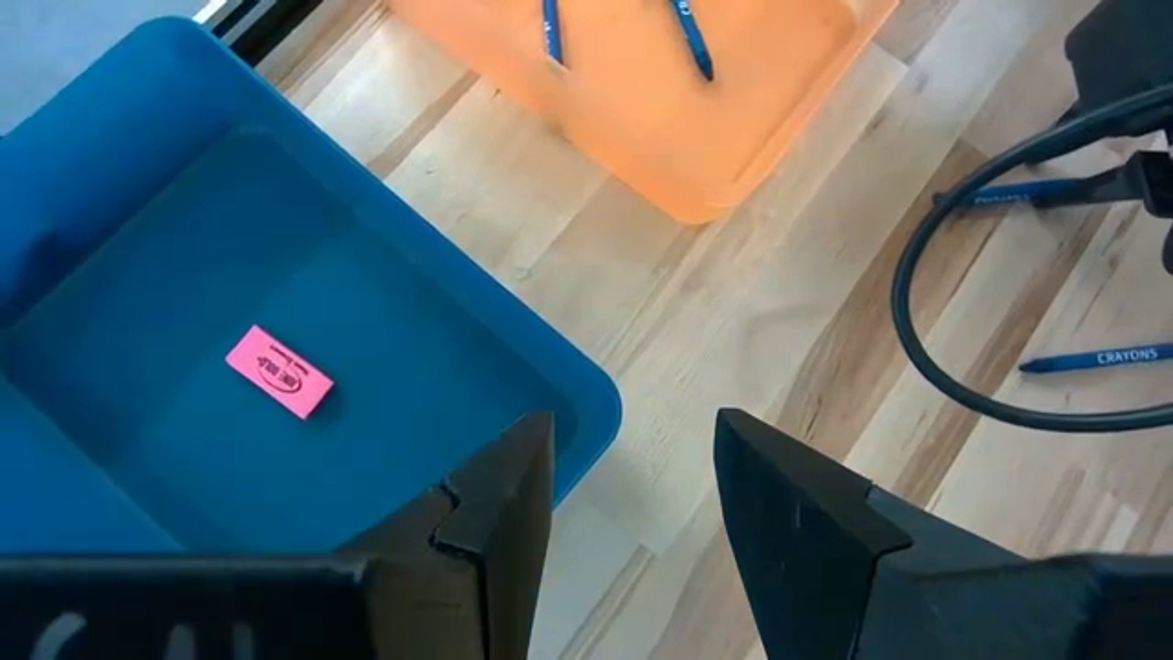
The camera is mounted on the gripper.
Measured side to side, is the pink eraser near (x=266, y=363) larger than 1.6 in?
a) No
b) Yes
a)
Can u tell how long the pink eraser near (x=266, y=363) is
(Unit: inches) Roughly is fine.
2 in.
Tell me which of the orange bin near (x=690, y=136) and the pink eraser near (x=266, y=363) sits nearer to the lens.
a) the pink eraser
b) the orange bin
a)
